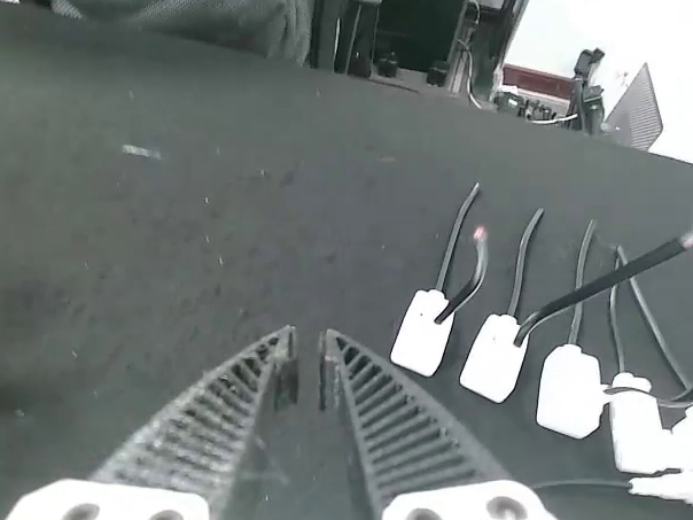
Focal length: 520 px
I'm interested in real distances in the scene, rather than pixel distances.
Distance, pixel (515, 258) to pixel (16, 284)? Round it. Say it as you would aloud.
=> thirty-four centimetres
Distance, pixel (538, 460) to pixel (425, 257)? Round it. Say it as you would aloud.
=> fifteen centimetres
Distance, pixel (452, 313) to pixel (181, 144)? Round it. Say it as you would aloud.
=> twenty-five centimetres
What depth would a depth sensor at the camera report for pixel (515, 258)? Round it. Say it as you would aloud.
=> thirty-eight centimetres
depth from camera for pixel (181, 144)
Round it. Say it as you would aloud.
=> forty-two centimetres
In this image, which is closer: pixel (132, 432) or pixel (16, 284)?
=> pixel (132, 432)
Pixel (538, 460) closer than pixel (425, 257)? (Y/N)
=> Y
